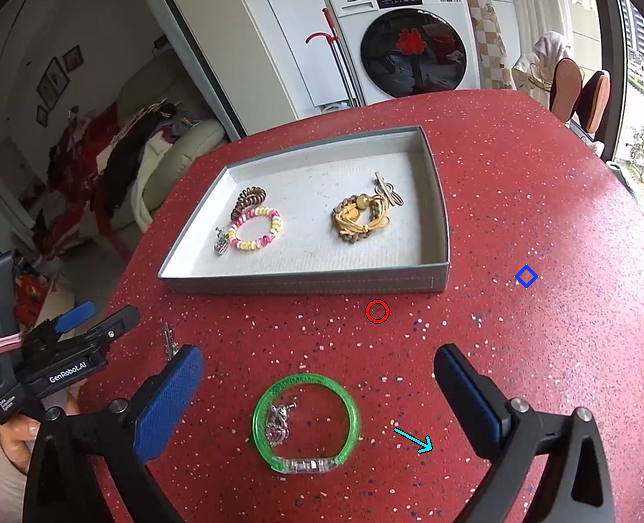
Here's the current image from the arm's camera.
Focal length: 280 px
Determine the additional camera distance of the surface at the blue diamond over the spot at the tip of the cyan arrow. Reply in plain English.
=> About 44 mm.
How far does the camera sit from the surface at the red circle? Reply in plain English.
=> Estimated at 204 mm.
